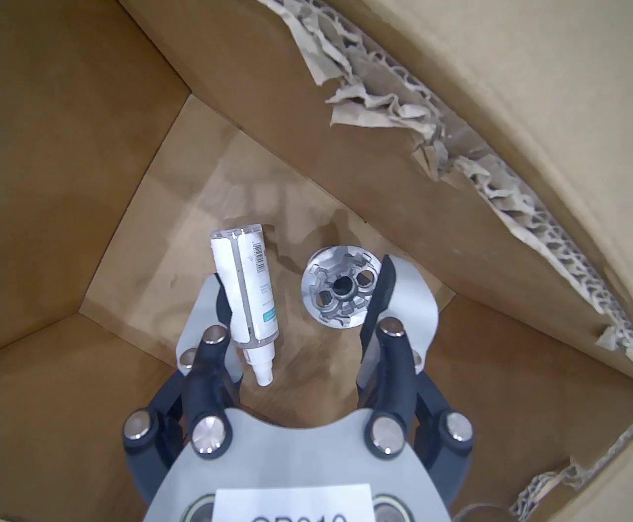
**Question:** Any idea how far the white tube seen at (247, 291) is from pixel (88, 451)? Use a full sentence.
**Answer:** The actual distance between the white tube seen at (247, 291) and pixel (88, 451) is close to 13.3 centimeters.

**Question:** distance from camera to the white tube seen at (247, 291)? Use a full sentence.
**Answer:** The distance between the lens and the white tube seen at (247, 291) is 17.5 centimeters.

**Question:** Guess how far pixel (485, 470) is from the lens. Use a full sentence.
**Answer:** Pixel (485, 470) sits 13.3 centimeters from the camera.

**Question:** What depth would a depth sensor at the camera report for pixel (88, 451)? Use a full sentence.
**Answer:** In camera coordinates, pixel (88, 451) has a depth of 13.3 centimeters.

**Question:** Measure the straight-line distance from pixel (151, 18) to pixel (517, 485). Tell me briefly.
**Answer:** Straight-line distance, pixel (151, 18) to pixel (517, 485): 29.3 centimeters.

